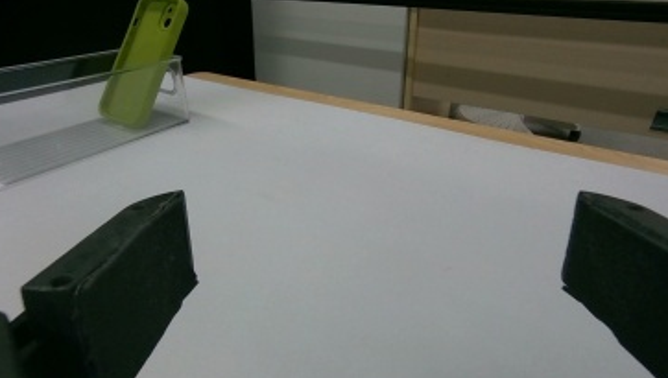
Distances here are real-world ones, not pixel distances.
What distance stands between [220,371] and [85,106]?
30.1 centimetres

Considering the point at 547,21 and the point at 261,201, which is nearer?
the point at 261,201

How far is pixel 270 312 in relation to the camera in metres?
0.217

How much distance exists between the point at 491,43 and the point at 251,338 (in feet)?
4.585

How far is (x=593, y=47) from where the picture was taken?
46.79 inches

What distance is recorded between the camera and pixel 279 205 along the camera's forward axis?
311 mm

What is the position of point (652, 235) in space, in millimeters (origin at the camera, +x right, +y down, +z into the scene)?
(59, 9, 73)

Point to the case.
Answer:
(143, 59)

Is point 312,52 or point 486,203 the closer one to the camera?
point 486,203

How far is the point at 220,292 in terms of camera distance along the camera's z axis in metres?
0.230

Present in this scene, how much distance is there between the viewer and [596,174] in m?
0.348

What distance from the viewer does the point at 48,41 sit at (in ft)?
3.359

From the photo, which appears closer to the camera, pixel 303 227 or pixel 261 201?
pixel 303 227

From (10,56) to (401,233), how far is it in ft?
3.713

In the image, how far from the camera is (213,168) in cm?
36.6

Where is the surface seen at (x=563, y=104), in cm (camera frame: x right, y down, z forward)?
(76.5, -28.3, 130.8)

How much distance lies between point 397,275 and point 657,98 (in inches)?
52.88

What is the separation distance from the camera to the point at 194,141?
42.3cm
